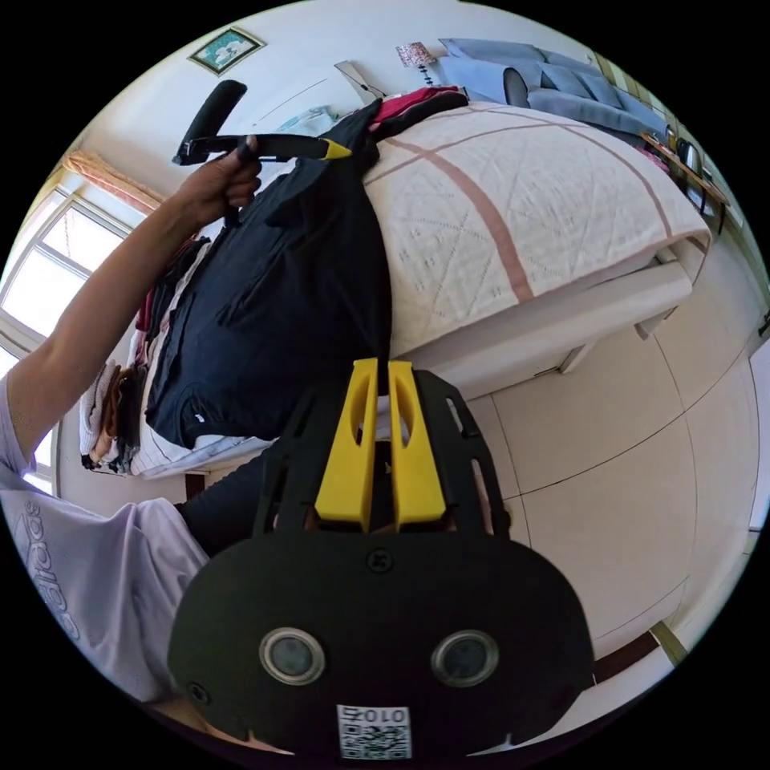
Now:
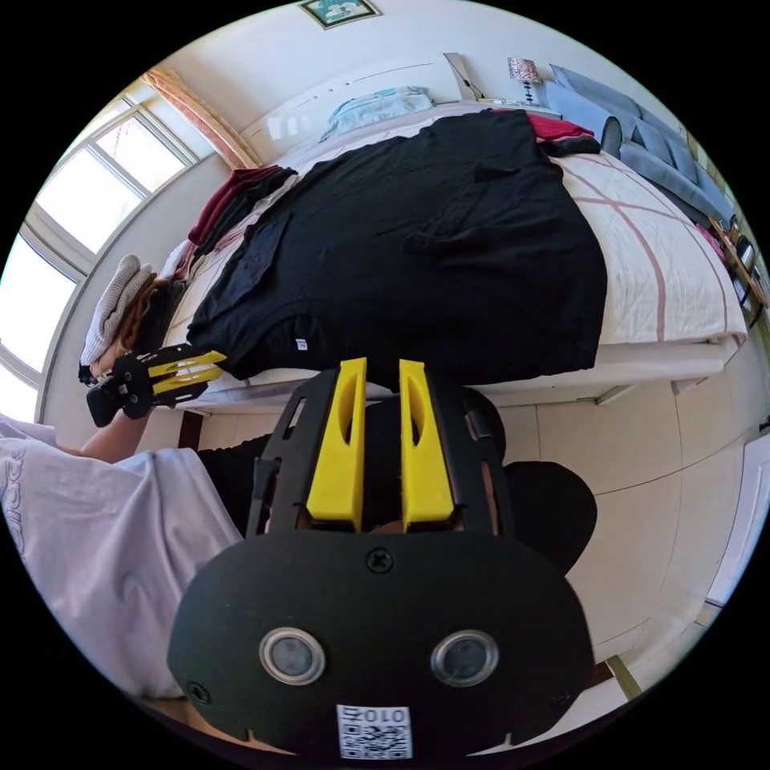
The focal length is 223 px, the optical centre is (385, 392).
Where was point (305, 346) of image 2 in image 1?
[202, 419]
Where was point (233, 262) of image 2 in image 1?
[164, 349]
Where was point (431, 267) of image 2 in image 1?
[238, 337]
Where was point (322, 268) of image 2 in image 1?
[196, 354]
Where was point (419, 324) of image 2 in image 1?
[247, 388]
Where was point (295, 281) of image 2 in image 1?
[187, 368]
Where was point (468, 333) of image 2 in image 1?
[278, 385]
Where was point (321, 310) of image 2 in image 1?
[199, 391]
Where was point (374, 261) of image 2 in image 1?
[215, 342]
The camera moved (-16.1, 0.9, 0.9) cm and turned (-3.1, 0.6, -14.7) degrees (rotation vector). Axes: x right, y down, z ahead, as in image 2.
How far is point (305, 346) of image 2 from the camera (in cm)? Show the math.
Match in image 1: (202, 419)
Lens distortion: too large to triangulate
Estimated depth ≈ 22.7 cm
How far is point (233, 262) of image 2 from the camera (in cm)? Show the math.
Match in image 1: (164, 349)
Lens distortion: too large to triangulate
Estimated depth ≈ 30.6 cm
